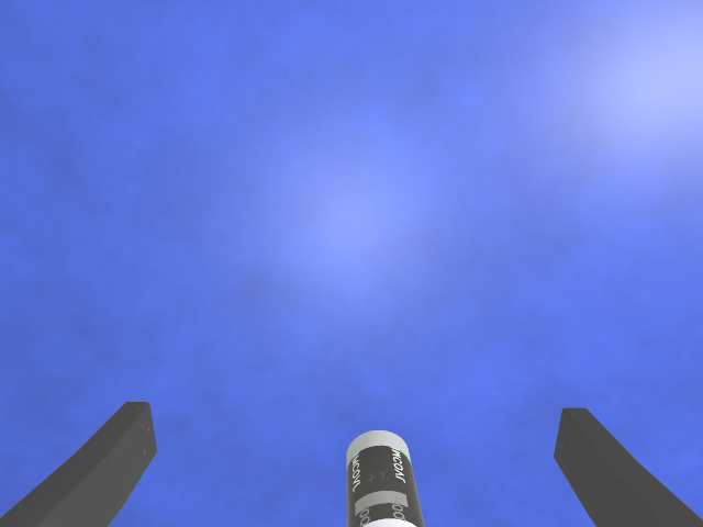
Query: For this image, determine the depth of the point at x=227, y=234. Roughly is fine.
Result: 25 cm
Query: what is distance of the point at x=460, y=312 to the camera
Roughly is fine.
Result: 27 cm
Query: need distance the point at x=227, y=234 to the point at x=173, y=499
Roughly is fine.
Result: 20 cm
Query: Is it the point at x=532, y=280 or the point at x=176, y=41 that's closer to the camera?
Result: the point at x=176, y=41
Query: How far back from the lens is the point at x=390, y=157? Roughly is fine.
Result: 24 cm
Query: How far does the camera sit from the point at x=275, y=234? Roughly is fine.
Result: 25 cm
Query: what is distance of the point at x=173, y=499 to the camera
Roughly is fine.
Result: 30 cm
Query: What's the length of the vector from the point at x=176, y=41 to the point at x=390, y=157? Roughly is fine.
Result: 13 cm
